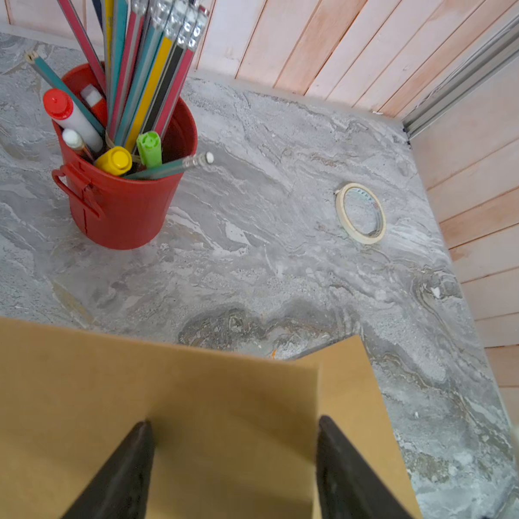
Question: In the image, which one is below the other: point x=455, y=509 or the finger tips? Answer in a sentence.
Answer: In the image, point x=455, y=509 is below the finger tips.

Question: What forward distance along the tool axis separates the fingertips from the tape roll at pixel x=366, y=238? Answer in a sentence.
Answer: In the pointing direction, the distance still to close between the jaws and the tape roll at pixel x=366, y=238 is 32.9 cm.

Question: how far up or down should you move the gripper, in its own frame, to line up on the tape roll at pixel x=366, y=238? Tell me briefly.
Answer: Move the gripper 7.0 cm down.

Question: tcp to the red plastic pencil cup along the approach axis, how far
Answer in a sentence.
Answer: The axial distance from the jaws to the red plastic pencil cup is 14.5 cm.

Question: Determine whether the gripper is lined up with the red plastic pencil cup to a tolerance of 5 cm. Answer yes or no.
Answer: no

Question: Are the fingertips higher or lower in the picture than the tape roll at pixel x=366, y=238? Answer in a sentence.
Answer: The fingertips are lower in the picture.

